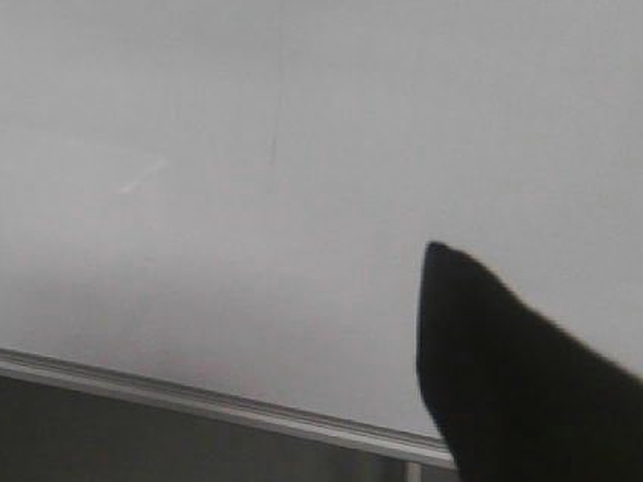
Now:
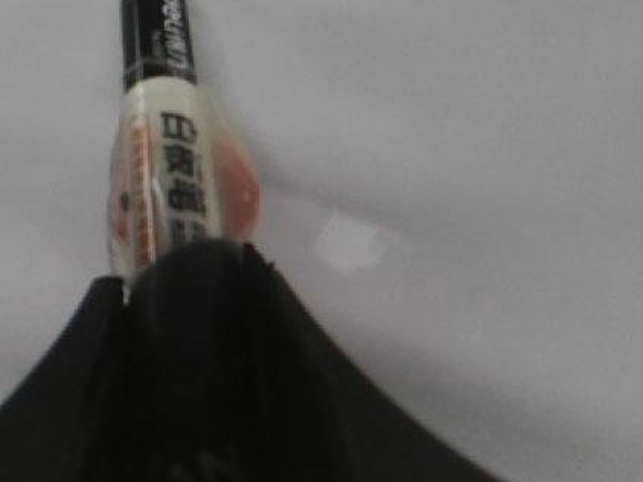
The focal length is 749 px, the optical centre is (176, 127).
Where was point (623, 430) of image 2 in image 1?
[175, 50]
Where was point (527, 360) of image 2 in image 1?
[113, 15]
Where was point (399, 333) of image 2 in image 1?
[38, 20]
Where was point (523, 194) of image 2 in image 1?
out of view
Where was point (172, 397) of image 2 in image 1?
on the gripper
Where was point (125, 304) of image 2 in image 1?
on the gripper
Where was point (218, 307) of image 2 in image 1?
on the gripper
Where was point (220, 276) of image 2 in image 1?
on the gripper
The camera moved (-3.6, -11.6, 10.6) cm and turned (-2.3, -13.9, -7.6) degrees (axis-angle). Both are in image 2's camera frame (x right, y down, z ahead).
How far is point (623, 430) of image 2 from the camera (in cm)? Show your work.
In image 1: (175, 50)
Lens distortion: small
Without the rotation = (175, 50) rotated by (2.3, 13.9, 7.6) degrees = (373, 29)
Shift in y = 29 - 430 = -401 px
Pixels from centre = 29 - 127 = -98 px
Depth = (focal length · move down - pixels from centre · move ahead) / shift = (749 · (-11.6) - (-98) · 10.6) / (-401) = (-8688.4 - (-1038.8)) / (-401) = -7649.6 / (-401) = 19.1 cm
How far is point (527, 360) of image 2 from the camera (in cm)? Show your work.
In image 1: (113, 15)
Lens distortion: small
Without the rotation = (113, 15) rotated by (2.3, 13.9, 7.6) degrees = (313, -13)
Shift in y = -13 - 360 = -373 px
Pixels from centre = -13 - 127 = -140 px
Depth = (focal length · move down - pixels from centre · move ahead) / shift = (749 · (-11.6) - (-140) · 10.6) / (-373) = (-8688.4 - (-1484)) / (-373) = -7204.4 / (-373) = 19.3 cm
